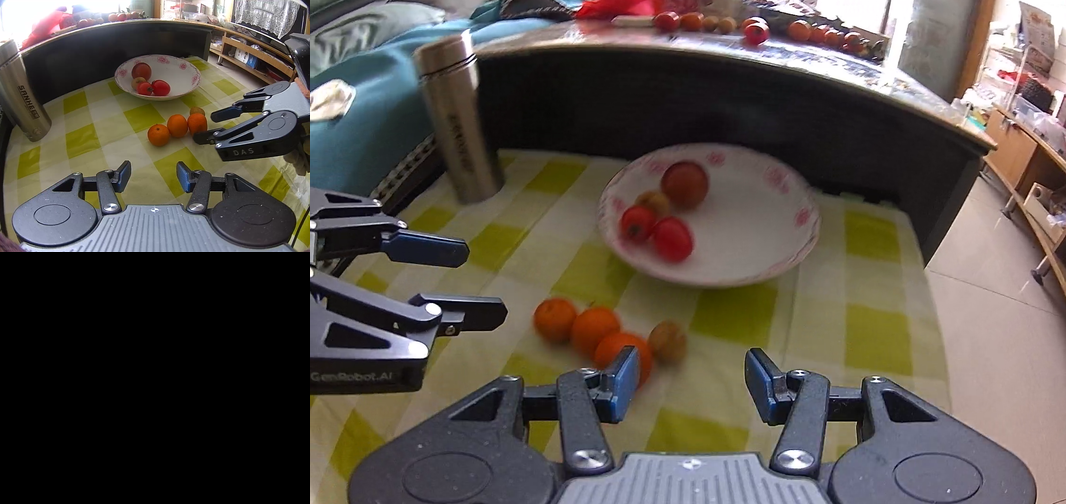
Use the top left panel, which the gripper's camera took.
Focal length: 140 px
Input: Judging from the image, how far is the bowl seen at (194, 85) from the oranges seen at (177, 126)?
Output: Straight line: 11.7 cm.
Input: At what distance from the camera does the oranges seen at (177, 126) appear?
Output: 20.5 cm or so.
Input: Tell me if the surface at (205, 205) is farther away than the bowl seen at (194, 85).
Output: No
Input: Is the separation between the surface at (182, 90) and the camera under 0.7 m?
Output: Yes
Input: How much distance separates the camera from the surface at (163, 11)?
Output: Depth: 176.9 cm.
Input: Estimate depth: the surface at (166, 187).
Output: Roughly 16.9 cm.
